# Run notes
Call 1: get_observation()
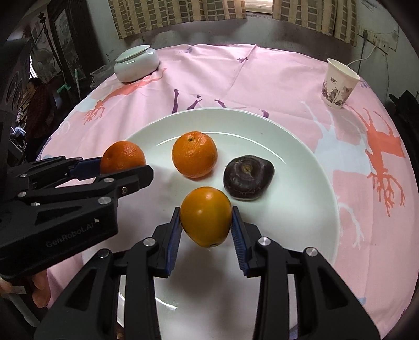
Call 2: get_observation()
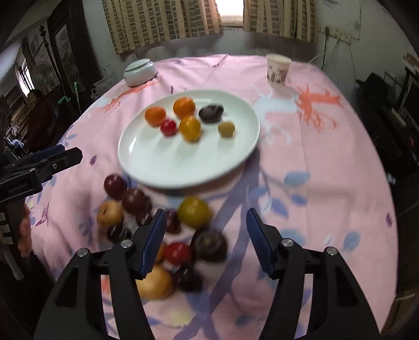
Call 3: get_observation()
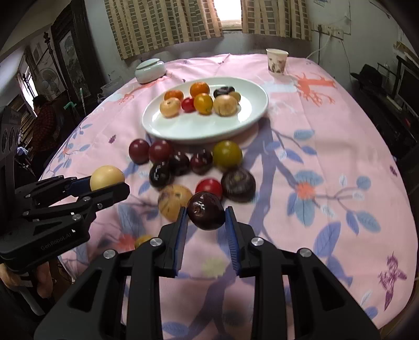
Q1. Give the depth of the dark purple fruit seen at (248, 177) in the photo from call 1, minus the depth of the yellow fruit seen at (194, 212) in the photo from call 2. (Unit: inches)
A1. -1.3 in

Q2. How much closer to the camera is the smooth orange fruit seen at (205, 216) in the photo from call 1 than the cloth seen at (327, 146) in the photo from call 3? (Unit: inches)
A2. 4.1 in

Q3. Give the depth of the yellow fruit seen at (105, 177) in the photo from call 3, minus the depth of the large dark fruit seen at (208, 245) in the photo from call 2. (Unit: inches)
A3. -1.0 in

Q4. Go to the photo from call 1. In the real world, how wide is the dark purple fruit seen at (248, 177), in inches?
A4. 1.7 in

